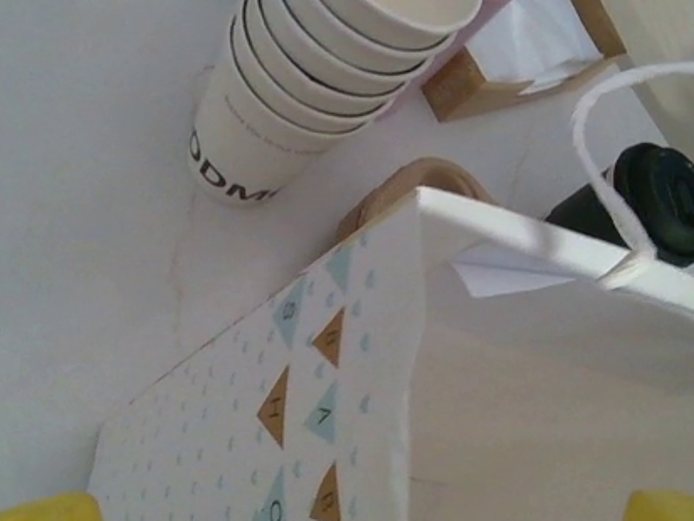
> What's the range from the camera to the spot at pixel x=476, y=236?
5.0 in
> What's the range from the camera to the spot at pixel x=410, y=256?
4.7 in
> What's the range from the camera to the spot at pixel x=173, y=113?
16.3 in
> What's the range from the camera to the spot at pixel x=548, y=276?
5.4 in
